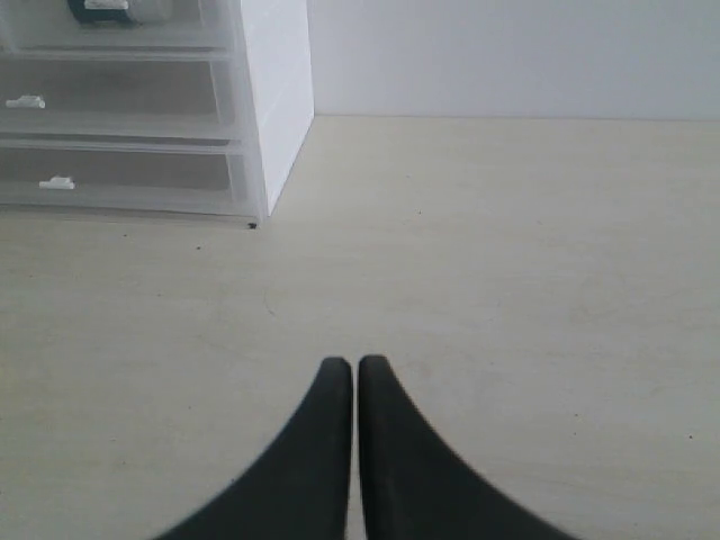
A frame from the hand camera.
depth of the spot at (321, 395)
Roughly 9.6 cm
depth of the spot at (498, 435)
Roughly 30.9 cm
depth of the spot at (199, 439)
Roughly 31.3 cm
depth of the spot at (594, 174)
Roughly 54.5 cm
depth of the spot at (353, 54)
Roughly 63.7 cm
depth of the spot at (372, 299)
Roughly 40.4 cm
